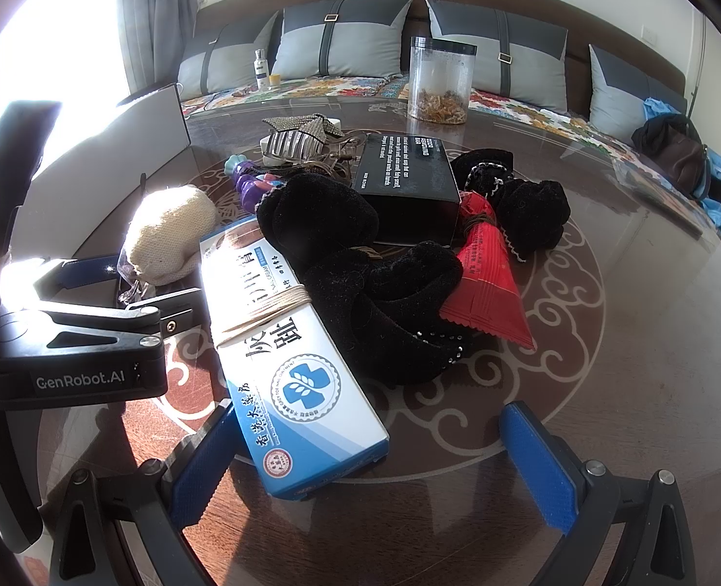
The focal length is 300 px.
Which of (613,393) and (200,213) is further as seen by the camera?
(200,213)

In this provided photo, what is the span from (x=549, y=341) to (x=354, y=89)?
0.897 m

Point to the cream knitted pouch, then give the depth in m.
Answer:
(172, 231), 0.141 m

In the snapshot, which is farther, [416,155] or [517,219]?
[416,155]

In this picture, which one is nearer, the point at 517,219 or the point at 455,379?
the point at 455,379

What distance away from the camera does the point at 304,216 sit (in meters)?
0.130

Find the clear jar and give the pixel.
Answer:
(438, 80)

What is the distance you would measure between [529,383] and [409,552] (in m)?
0.088

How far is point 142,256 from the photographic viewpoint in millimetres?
137

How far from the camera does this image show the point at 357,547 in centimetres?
7.6

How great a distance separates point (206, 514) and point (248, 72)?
4.877 feet

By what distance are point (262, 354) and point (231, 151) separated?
0.290 meters

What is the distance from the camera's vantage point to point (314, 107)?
0.394 metres

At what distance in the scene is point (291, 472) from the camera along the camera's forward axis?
0.072 meters

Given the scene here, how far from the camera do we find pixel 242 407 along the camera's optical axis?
0.086m

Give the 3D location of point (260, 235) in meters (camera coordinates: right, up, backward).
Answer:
(-0.051, 0.030, -0.145)

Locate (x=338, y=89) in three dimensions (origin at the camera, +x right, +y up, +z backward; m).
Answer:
(-0.070, 0.617, -0.751)

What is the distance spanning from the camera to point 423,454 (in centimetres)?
9.9

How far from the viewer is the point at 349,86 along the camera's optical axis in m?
0.786
